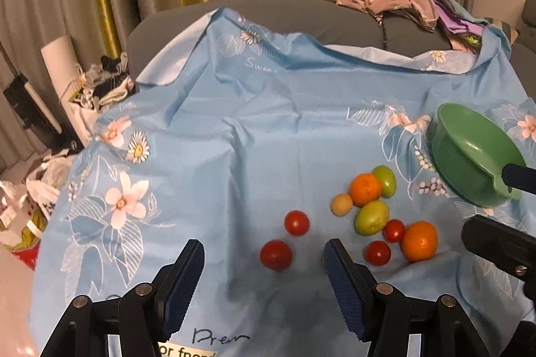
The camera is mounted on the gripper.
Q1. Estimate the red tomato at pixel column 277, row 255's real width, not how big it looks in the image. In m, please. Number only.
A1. 0.033

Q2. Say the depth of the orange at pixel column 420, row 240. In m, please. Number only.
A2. 0.199

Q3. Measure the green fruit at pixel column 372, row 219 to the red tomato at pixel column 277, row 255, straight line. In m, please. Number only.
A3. 0.109

